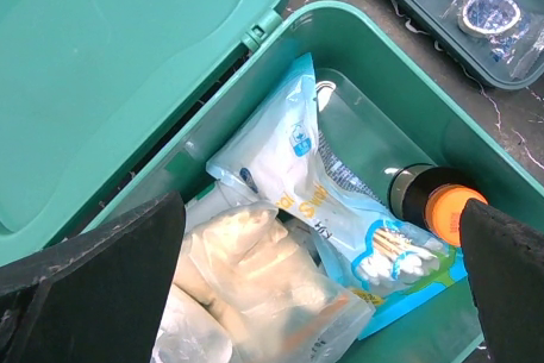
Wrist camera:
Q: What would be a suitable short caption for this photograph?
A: Open green box of medical supplies
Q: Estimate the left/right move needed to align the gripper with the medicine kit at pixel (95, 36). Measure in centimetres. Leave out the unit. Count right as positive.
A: -11.8
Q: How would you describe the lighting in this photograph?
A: Bright and fairly even
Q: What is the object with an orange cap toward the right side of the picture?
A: A dark bottle
